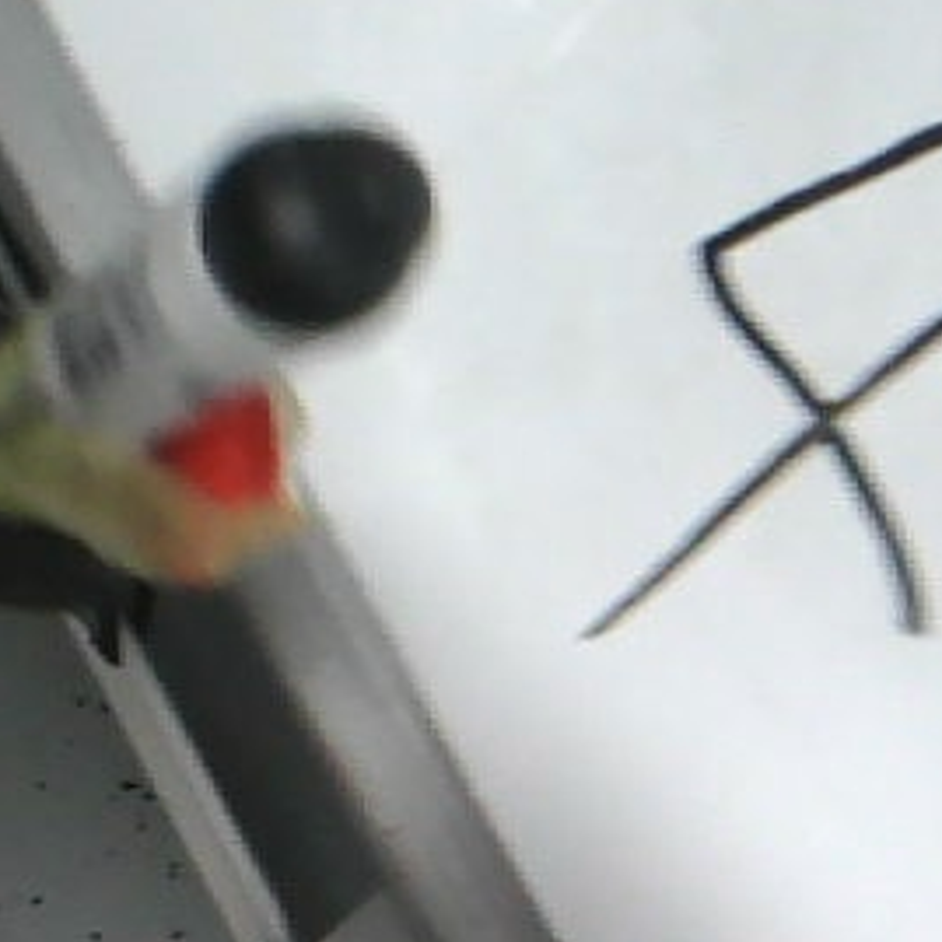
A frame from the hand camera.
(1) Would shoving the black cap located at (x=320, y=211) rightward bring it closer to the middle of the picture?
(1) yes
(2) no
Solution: 1
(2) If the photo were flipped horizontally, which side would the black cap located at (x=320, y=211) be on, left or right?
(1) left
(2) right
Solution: 2
